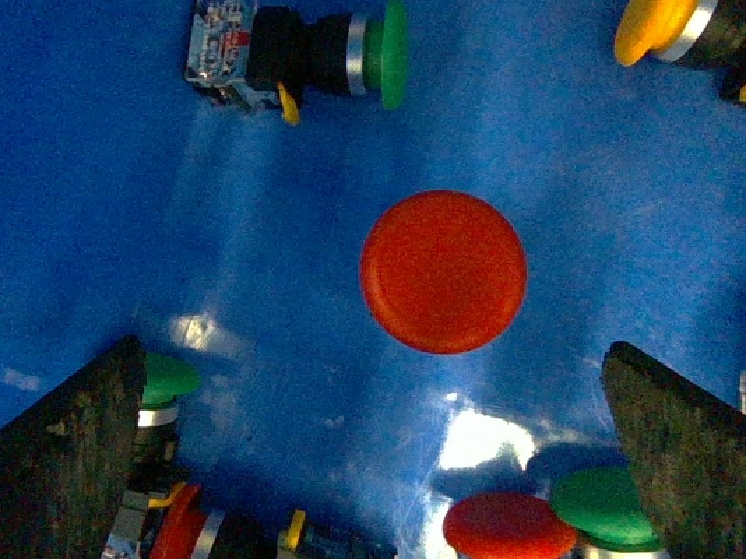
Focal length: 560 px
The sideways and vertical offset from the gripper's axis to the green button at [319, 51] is 0.008 m left and 0.027 m up.
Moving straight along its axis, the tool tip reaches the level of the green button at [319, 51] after 0.122 m.
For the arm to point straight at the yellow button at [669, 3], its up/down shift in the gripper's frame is 0.044 m up.
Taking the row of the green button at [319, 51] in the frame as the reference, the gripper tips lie below it.
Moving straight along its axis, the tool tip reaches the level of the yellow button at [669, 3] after 0.110 m.
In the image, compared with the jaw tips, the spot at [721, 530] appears lower.
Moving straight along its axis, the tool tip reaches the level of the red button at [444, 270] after 0.026 m.
